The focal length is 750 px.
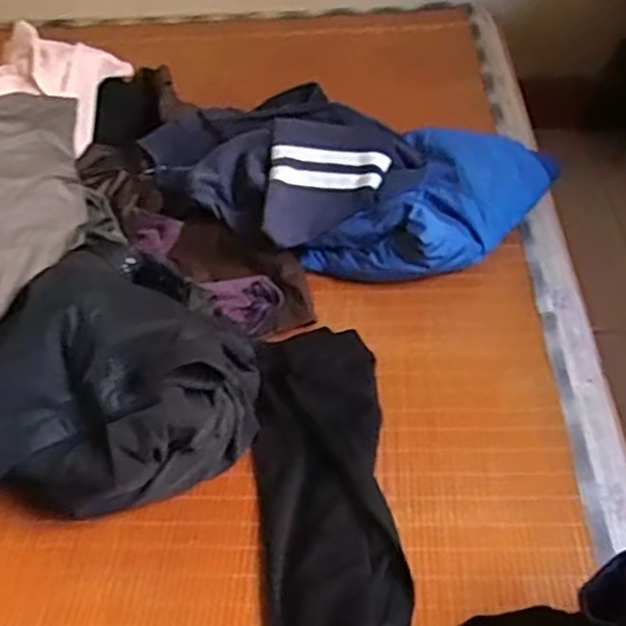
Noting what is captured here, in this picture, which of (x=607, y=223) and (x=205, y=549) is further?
(x=607, y=223)

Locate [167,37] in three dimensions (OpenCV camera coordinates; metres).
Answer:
(-0.318, -0.603, 1.638)

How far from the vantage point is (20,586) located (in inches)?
29.87

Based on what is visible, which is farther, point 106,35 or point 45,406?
point 106,35

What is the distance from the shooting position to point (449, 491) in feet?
2.635

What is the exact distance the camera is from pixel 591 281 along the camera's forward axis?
5.267 ft

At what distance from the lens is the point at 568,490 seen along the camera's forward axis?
0.796 m

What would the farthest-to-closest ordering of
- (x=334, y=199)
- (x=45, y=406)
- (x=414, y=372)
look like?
(x=334, y=199), (x=414, y=372), (x=45, y=406)

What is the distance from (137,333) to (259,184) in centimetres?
37.7

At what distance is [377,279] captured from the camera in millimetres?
1040

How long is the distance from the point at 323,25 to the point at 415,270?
2.902ft

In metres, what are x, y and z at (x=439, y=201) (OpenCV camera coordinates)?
(0.189, -0.167, 1.119)

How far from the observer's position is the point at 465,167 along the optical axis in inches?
44.48

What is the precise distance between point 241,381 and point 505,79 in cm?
93.0

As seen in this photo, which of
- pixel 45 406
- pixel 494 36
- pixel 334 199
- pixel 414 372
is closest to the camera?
pixel 45 406

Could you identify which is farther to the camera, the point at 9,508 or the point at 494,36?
the point at 494,36

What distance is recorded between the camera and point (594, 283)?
1.599 meters

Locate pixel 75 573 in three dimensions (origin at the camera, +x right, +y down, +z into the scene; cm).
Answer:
(-24.1, 26.4, 76.8)

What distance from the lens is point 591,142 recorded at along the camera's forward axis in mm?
1829

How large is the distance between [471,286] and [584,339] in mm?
185

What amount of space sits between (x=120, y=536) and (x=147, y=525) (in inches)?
1.16

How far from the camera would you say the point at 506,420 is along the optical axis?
2.897 feet

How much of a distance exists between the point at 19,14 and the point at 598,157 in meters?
1.628
